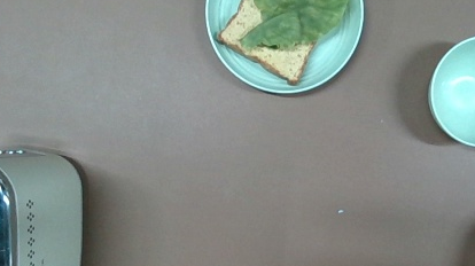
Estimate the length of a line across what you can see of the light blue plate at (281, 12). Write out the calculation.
Physical size ≈ 20.0 cm
Endpoints: (205, 12), (363, 12)
Size in the image = 363 − 205 = 158 px
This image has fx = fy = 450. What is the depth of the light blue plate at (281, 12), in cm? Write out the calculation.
Depth = focal length × physical size ÷ size in the image = 450 × 20.0 ÷ 158 = 57.0 cm
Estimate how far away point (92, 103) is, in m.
0.588
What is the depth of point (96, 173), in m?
0.598
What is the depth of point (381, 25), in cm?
58.4
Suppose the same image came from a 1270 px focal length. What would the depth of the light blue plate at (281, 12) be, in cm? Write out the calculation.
Depth = focal length × physical size ÷ size in the image = 1270 × 20.0 ÷ 158 = 160.8 cm
